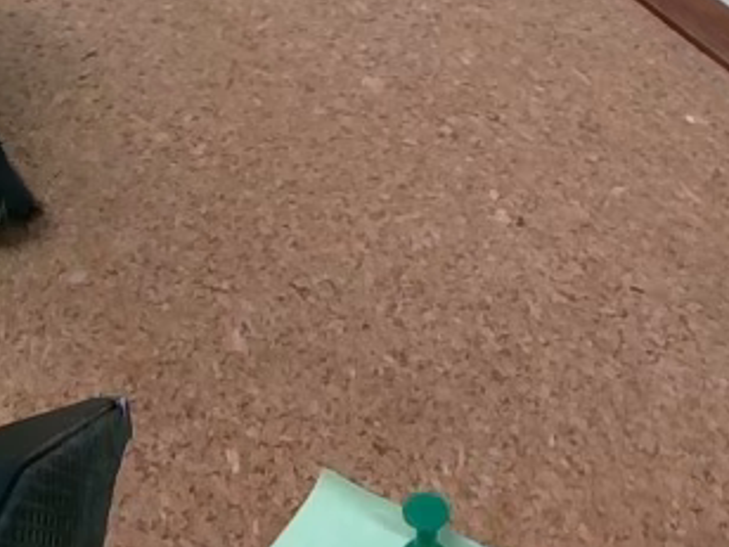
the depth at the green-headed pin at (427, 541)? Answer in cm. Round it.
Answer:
~13 cm
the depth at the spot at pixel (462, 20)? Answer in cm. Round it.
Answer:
~24 cm
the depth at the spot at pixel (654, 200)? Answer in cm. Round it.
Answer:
~19 cm
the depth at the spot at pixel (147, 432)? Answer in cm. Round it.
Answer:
~15 cm
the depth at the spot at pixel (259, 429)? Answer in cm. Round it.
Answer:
~15 cm
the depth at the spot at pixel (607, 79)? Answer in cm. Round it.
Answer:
~23 cm
